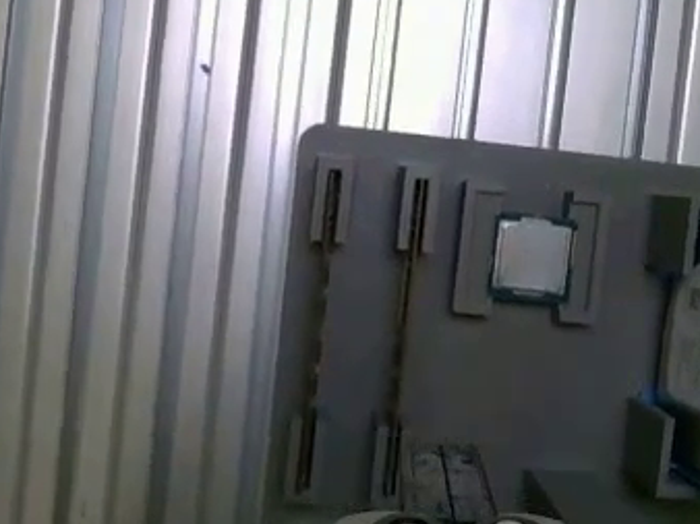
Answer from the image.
A crop window starts centred on the image; to move it farther from the grey fixture tray at pixel (x=496, y=394), should it slide left or right?
a) right
b) left
=> b) left
Swinging the camera left or right would put the grey fixture tray at pixel (x=496, y=394) closer to the centre of view. Which is it?
a) left
b) right
=> b) right
